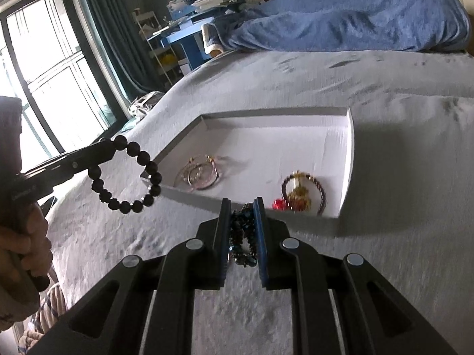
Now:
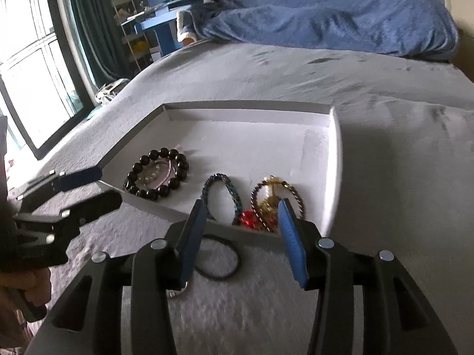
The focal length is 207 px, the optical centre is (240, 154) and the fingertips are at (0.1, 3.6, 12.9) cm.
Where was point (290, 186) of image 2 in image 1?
[313, 178]
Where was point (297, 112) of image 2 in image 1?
[318, 116]
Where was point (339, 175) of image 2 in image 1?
[351, 166]
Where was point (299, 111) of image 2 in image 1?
[320, 115]
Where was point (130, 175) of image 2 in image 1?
[177, 177]
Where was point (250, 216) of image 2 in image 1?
[280, 203]
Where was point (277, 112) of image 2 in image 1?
[301, 116]
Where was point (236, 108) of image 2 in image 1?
[266, 115]
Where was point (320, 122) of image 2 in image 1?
[339, 123]
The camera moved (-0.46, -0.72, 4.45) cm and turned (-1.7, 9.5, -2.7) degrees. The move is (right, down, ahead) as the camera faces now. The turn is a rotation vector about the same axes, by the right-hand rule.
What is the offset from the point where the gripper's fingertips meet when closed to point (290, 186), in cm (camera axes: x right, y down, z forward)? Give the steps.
Match in image 1: (313, 178)
Lens distortion: too large to triangulate
Depth by eye ≈ 19.9 cm
Right of the camera ≈ 5.0 cm
Down from the camera ≈ 3.2 cm
From the fingertips = (right, down, depth) - fingertips = (5.0, 3.2, 19.9) - (0.1, 3.6, 12.9) = (4.9, -0.4, 7.0) cm
Between the fingers? no
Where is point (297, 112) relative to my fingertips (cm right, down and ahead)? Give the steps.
Match in image 1: (318, 116)
Lens distortion: too large to triangulate
Depth by eye ≈ 27.2 cm
Right of the camera ≈ 7.8 cm
Down from the camera ≈ -5.8 cm
From the fingertips = (right, down, depth) - fingertips = (7.8, -5.8, 27.2) - (0.1, 3.6, 12.9) = (7.7, -9.4, 14.3) cm
Between the fingers? no
